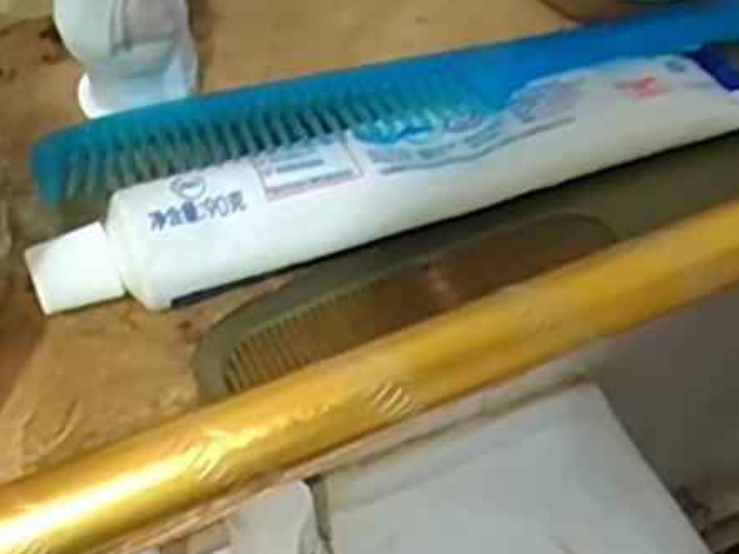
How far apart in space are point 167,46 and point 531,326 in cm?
10.6

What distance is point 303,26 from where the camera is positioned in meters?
0.297

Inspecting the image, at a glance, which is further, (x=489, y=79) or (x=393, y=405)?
(x=489, y=79)

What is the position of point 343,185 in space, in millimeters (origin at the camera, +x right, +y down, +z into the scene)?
(-6, -20, 235)

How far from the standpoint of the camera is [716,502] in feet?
3.654

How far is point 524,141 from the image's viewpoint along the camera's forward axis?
0.247 meters

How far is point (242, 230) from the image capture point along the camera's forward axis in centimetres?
22.8

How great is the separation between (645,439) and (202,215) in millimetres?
947

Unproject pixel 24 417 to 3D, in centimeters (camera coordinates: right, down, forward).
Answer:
(-7.3, 3.0, 22.6)

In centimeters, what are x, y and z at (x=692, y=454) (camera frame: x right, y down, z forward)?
(32.4, 17.8, 108.2)

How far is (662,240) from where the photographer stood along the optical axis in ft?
0.768

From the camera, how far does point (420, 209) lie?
0.239 m

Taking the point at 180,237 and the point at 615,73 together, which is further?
the point at 615,73

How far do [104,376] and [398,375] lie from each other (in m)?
0.065

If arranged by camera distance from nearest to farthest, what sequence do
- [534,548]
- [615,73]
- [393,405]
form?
[393,405] → [615,73] → [534,548]

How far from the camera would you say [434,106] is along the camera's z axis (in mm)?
264

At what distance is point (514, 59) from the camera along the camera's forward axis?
0.902ft

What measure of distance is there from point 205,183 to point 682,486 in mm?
1006

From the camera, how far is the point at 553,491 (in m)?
0.722

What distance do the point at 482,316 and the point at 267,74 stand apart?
0.337 feet

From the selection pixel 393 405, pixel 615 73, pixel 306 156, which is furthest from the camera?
pixel 615 73

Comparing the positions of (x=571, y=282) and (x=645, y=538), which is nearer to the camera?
(x=571, y=282)

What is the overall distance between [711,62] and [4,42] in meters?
0.187
